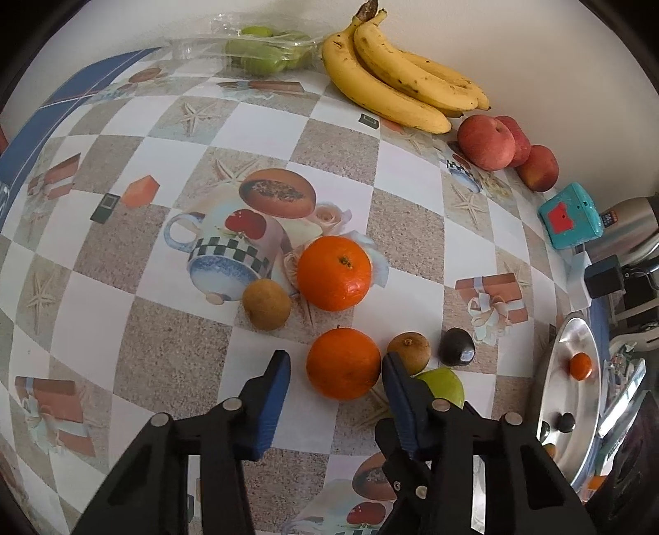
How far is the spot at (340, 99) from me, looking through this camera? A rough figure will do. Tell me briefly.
About 211 mm.
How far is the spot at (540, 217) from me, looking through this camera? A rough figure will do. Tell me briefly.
About 270 mm.
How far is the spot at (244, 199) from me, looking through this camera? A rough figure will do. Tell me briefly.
About 151 mm.
